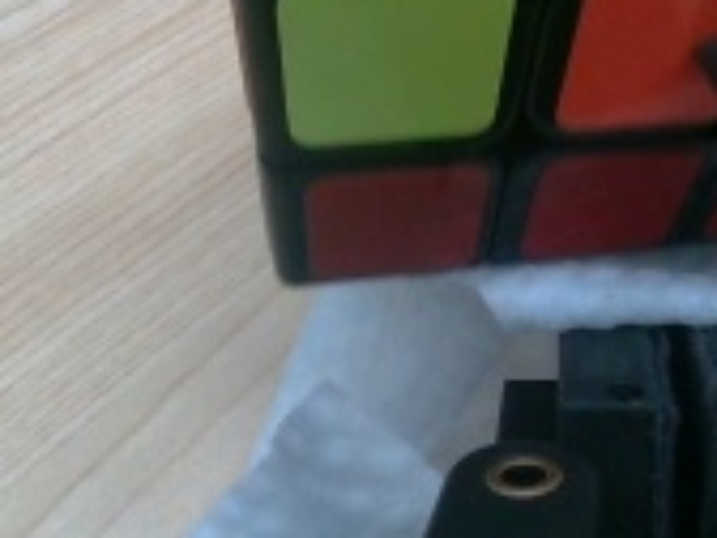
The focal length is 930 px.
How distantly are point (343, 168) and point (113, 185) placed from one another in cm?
10.8

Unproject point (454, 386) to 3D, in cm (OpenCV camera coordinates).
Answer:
(1.4, 1.7, 13.0)

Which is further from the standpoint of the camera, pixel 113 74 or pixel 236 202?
pixel 113 74

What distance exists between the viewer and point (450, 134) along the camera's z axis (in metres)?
0.06

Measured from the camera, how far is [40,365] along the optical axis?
0.489ft

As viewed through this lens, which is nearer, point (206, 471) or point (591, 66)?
point (591, 66)

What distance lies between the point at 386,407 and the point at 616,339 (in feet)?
0.15

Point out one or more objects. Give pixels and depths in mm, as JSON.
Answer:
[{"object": "white tissue", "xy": [322, 476], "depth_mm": 126}]

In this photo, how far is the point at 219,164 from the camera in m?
0.16

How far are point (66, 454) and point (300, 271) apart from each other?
0.08m

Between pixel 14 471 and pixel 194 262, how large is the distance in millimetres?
39

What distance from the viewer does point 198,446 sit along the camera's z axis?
0.449 feet

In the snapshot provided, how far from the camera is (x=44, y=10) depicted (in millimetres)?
189

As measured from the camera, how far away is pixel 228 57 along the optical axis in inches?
6.87

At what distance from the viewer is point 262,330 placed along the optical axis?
0.14 meters

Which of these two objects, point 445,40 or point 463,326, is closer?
point 445,40

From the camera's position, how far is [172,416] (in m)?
0.14

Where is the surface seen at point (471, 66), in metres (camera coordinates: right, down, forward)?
(0.007, -0.012, 0.056)
